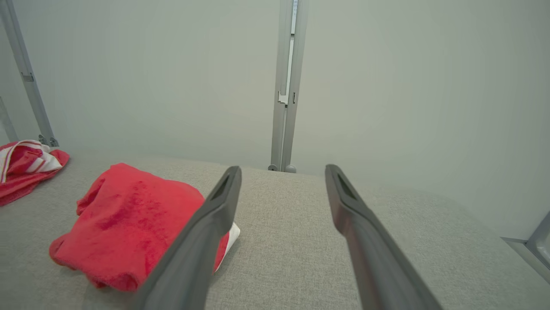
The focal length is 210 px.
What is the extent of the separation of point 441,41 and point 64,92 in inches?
52.25

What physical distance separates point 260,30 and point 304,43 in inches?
5.32

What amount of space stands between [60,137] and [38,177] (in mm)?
776

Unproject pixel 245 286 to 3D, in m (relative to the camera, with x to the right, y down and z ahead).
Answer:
(-0.031, 0.142, 0.226)

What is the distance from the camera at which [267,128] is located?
74.6cm

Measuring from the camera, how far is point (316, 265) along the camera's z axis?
0.258m

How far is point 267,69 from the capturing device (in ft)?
2.198

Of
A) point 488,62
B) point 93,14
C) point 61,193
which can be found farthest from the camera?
point 93,14

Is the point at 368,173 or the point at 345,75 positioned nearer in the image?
the point at 345,75

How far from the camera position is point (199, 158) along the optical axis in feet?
2.723

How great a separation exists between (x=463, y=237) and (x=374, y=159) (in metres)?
0.416

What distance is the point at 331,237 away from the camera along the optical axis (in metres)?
0.301

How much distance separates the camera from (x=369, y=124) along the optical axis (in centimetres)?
68.8

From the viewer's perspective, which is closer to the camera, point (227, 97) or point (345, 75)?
point (345, 75)

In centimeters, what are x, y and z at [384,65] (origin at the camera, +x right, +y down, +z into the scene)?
(32.3, -26.1, 61.5)

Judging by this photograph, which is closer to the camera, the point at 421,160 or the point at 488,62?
the point at 488,62

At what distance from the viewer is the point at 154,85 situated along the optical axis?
746 mm

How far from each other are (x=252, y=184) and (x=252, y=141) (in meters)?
0.376

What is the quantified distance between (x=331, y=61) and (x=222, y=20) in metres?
0.352

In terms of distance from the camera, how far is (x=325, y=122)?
0.712 metres

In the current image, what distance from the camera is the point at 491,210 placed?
72.3 cm

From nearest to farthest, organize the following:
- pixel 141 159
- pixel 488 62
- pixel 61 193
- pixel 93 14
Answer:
1. pixel 61 193
2. pixel 141 159
3. pixel 488 62
4. pixel 93 14

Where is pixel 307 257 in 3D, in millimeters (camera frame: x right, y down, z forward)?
(42, 130, 266)
